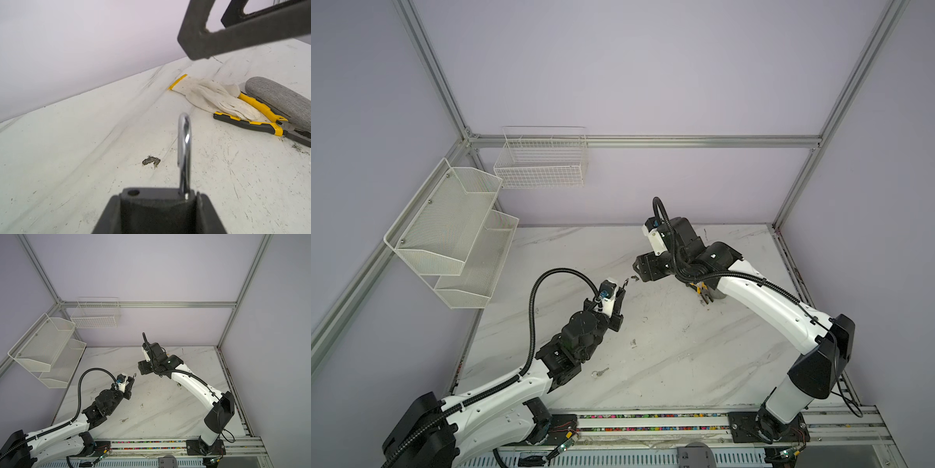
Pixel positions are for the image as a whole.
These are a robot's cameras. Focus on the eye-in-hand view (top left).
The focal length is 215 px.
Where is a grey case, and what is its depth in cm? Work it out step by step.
Pixel: (287, 101)
Edges: (278, 114), (293, 91)
Apparent span = √((293 − 278)² + (114 − 91)²) = 27 px
Physical span ≈ 5.5 cm
Depth = focal length × physical span ÷ apparent span = 215 × 5.5 ÷ 27 = 43.8 cm
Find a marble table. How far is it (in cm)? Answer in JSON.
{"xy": [26, 196], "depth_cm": 34.9}
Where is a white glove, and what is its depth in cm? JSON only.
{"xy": [213, 97], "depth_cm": 46.7}
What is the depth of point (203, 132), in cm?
41.8
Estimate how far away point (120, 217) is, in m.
0.084
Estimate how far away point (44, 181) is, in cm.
36.8
